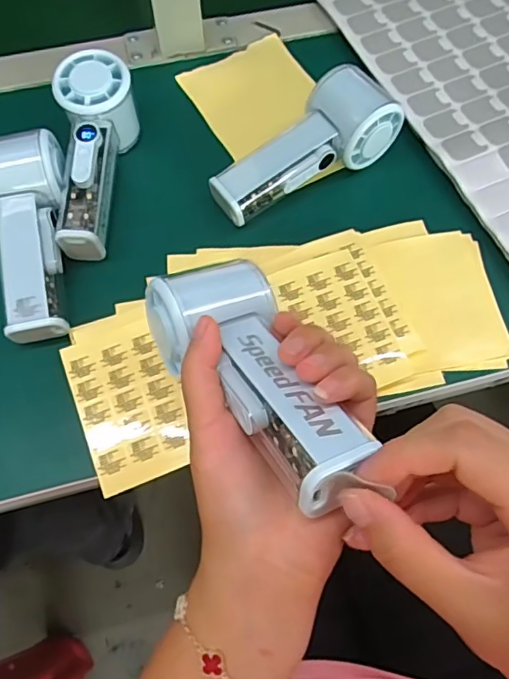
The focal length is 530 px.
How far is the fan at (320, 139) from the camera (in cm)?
41.7
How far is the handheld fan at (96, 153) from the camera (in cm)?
40.4
